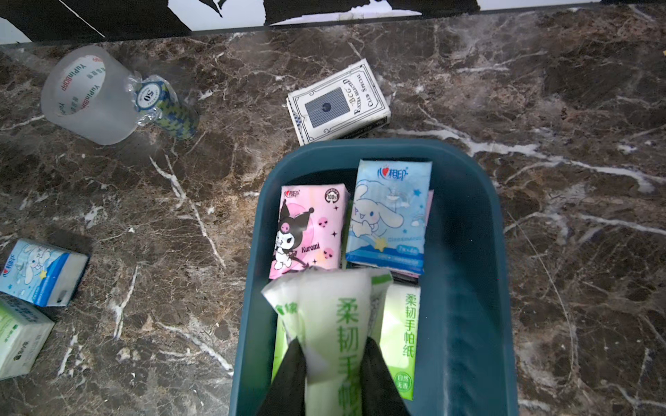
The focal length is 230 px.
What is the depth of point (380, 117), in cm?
22.9
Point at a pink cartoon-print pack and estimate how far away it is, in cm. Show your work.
Location: (309, 231)
Edges: (277, 227), (341, 235)
Size in the image = sqrt((341 - 277)^2 + (235 - 227)^2) = 64 px
Real size: about 5.0 cm
Distance from the camera = focal length * real size / size in the image = 230 * 5.0 / 64 = 18.0 cm
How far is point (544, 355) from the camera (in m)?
0.182
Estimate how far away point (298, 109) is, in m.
0.243
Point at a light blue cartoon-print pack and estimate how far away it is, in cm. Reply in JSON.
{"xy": [391, 212], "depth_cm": 16.4}
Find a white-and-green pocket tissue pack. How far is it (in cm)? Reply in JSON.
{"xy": [335, 306], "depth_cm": 8.3}
